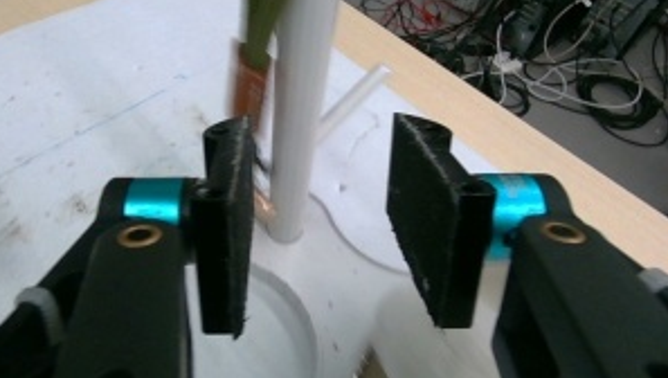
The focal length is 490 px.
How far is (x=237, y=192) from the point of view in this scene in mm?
85

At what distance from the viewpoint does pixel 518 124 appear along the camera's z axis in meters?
0.388

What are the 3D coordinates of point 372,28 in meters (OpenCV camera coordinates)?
(0.033, -0.144, 0.441)

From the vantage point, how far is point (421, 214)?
0.334 ft

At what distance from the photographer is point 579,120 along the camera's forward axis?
1.372 metres

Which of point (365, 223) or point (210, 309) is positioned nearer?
point (210, 309)

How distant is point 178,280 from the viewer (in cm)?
6.2

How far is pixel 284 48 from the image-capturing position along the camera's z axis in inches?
6.84

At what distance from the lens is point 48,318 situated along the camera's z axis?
0.065 meters

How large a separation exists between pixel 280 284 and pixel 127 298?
20.4 centimetres

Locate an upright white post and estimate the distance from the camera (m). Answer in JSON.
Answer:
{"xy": [302, 73], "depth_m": 0.180}

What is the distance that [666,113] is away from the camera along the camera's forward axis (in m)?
1.426

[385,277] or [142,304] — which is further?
[385,277]

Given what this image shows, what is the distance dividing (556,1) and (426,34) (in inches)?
14.34

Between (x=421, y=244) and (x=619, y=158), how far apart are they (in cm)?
139.2

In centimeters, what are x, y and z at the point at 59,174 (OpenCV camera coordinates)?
(-17.2, -0.9, 29.0)

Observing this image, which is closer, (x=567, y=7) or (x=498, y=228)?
(x=498, y=228)

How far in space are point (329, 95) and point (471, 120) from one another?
0.358 feet
